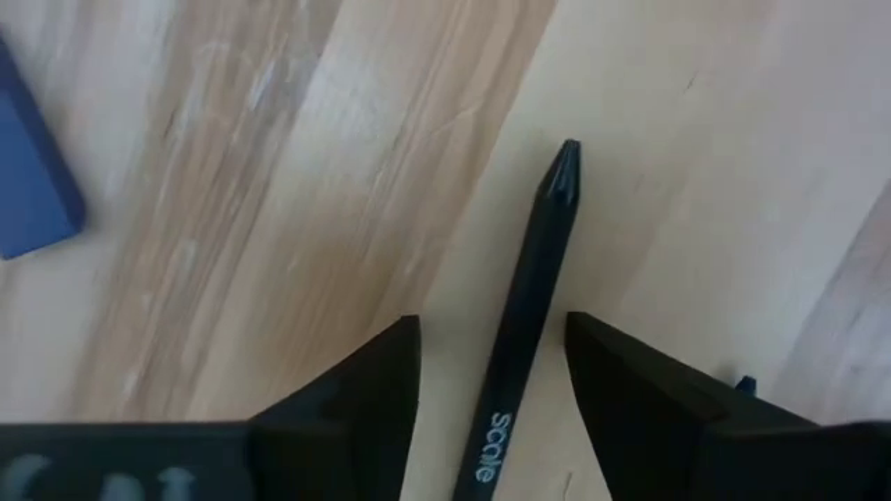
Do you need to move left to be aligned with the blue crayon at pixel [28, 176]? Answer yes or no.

Yes.

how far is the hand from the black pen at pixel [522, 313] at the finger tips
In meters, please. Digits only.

0.010

